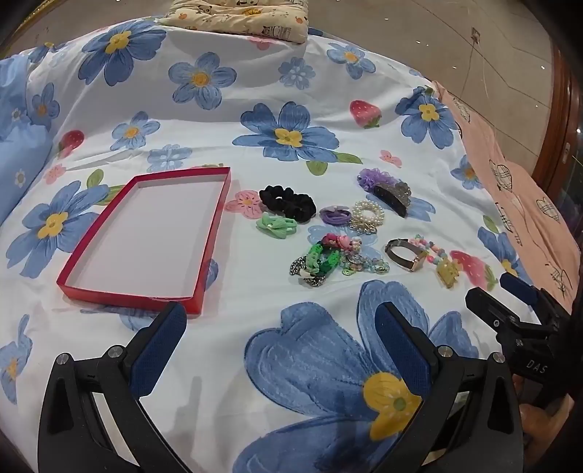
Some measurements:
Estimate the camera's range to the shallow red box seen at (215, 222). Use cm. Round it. 29 cm.
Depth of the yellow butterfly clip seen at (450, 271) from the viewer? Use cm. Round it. 25 cm.
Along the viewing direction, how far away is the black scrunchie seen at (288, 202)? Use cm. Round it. 34 cm.
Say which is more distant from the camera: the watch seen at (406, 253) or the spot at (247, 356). The watch seen at (406, 253).
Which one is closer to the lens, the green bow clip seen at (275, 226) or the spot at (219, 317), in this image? The spot at (219, 317).
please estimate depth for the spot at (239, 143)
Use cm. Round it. 51 cm.
